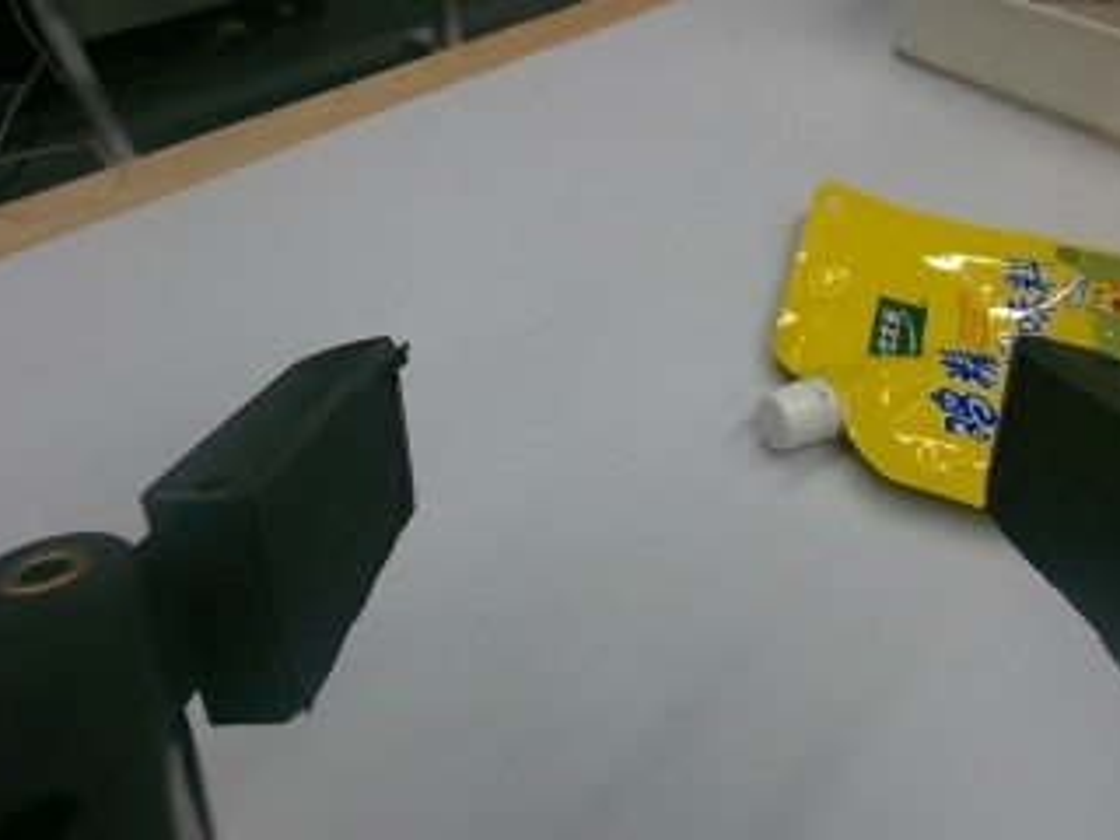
[request] Fingers open to 0.7 cm. Is the white cap @ 796,414 too wide for them?
[reply] Yes
[request] Toward which side of the image, left or right, must the white cap @ 796,414 move to be horizontally centred?
[reply] Left
[request] Without touching the camera, which way should the seaweed bag @ 915,292 be moved sideways so that it's centred horizontally in the frame?
[reply] Left
